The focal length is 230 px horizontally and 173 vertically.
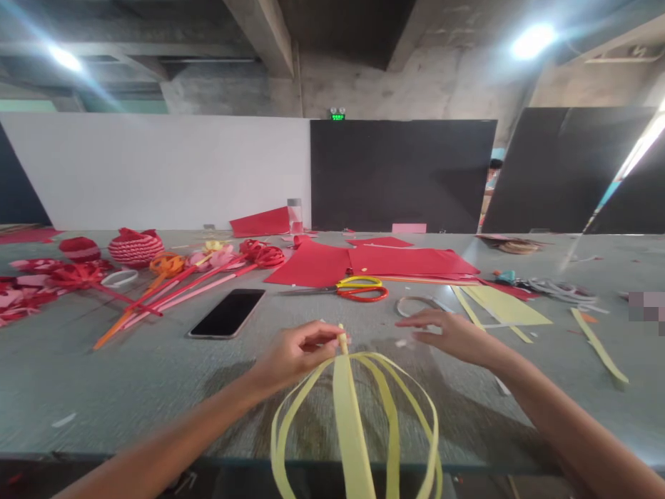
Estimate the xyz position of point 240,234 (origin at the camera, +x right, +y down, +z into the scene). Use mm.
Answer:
(-412, -91, 1034)

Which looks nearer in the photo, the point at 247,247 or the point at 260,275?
the point at 260,275

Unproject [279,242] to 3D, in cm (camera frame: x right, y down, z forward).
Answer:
(-20.2, -3.8, 87.7)

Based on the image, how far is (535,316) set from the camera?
40.9 cm

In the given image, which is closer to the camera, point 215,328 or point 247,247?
point 215,328

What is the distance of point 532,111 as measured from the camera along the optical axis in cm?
75.3

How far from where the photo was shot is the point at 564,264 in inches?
24.61

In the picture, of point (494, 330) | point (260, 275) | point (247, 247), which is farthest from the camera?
point (247, 247)

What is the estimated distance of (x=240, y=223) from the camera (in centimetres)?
106.5

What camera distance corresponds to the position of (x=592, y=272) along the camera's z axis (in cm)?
57.4

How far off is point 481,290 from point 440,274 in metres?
0.101

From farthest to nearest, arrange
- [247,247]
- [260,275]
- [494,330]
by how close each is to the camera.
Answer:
[247,247] > [260,275] > [494,330]

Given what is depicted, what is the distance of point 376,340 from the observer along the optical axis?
0.357 meters

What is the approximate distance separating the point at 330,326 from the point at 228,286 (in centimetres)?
33.7

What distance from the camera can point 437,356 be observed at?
32.4 centimetres

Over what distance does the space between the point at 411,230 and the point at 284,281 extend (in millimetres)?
714

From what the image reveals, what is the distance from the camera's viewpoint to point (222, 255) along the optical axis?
0.611 meters

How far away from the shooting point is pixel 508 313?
1.380 feet

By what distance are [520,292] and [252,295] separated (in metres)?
0.587

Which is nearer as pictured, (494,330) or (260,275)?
(494,330)

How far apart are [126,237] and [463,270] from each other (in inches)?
35.56

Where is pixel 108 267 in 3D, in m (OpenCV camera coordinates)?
(-0.627, 0.066, 0.662)

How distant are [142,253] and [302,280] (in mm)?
451
